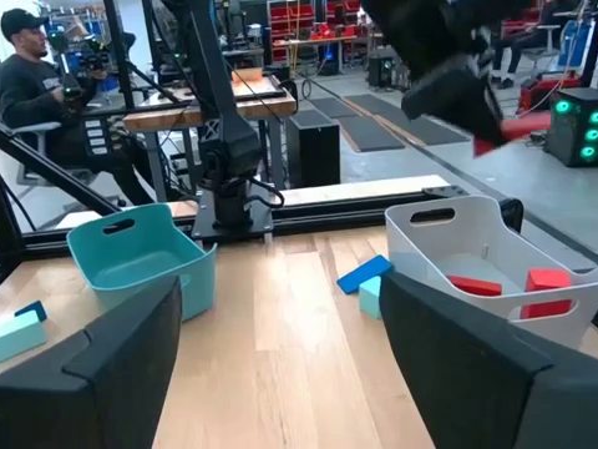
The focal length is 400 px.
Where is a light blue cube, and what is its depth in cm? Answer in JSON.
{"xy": [369, 287], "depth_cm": 43.7}
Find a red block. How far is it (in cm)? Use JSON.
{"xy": [482, 286], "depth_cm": 42.7}
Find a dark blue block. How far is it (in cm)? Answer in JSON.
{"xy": [34, 306], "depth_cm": 48.0}
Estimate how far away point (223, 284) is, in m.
0.525
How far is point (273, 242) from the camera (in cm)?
61.5
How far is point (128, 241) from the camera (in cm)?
58.1
